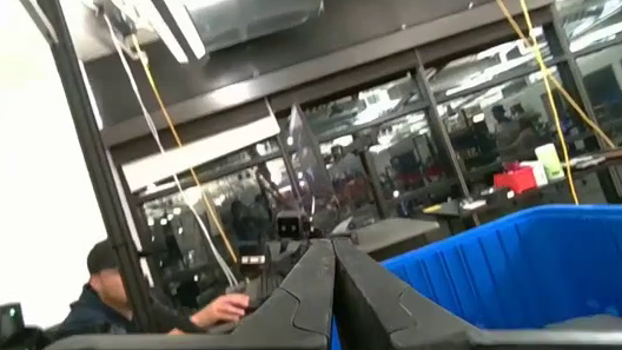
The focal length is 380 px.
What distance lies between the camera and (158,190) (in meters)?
3.80

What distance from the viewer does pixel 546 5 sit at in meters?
4.07

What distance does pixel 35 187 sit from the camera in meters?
3.08

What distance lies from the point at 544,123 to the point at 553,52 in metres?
0.77

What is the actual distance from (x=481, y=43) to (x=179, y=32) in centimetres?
312.5

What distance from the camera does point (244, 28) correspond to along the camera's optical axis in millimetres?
3642

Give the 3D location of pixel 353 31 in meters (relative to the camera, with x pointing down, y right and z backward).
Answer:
(-1.445, 0.429, -3.920)

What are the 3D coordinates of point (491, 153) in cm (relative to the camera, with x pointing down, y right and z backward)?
(-21.5, 186.6, -401.7)

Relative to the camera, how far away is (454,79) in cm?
407.4

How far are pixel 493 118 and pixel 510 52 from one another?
73.5 cm

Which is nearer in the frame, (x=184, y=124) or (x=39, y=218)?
(x=39, y=218)

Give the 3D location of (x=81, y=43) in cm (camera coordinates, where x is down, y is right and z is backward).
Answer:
(-126.7, -220.4, -362.2)

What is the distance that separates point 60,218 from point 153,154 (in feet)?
3.39

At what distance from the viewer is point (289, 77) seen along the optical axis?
3857mm

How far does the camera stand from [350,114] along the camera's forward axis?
4010 millimetres

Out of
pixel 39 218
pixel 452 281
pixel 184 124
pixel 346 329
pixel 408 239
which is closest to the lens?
pixel 346 329

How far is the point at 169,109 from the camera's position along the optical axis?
148.75 inches

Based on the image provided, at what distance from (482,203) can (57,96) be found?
12.457ft

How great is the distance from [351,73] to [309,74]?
434 millimetres

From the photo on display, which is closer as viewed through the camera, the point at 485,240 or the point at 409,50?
the point at 485,240

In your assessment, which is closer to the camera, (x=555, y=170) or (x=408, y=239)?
(x=408, y=239)

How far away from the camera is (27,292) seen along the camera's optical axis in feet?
8.91

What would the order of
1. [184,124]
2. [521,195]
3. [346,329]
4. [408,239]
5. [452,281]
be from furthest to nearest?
[184,124], [521,195], [408,239], [452,281], [346,329]
